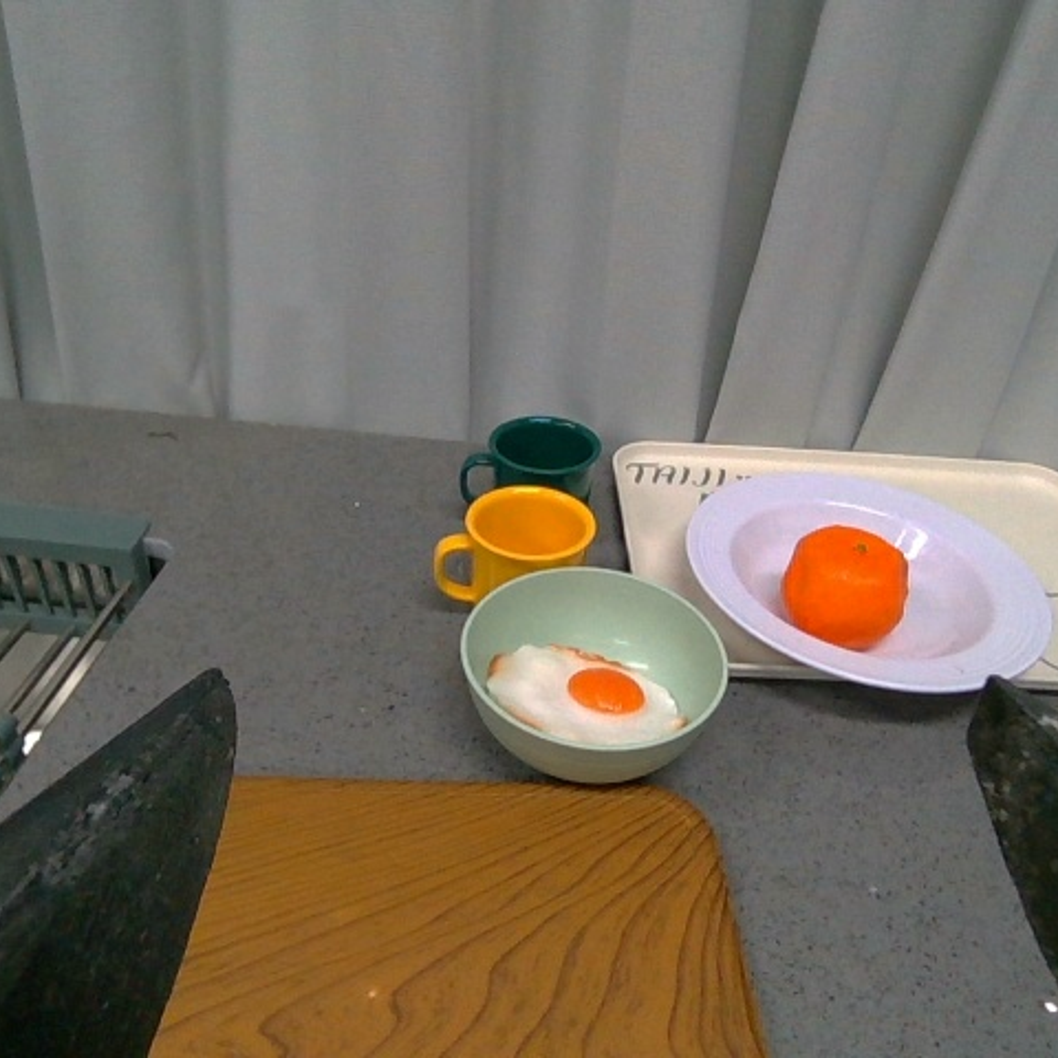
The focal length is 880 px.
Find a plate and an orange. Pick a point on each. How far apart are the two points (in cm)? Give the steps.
Plate: at (973, 622), depth ≈ 55.6 cm
Orange: at (847, 578), depth ≈ 51.0 cm
Gap in the image plane ≈ 10.2 cm
Depth gap = 55.6 − 51.0 = 4.6 cm
Distance = √(gap in the image plane² + depth gap²) = √(10.2² + 4.6²) = 11.2 cm
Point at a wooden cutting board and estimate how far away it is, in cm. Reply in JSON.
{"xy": [406, 920], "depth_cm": 36.2}
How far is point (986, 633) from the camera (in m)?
0.533
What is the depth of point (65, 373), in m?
0.743
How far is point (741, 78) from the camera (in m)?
0.574
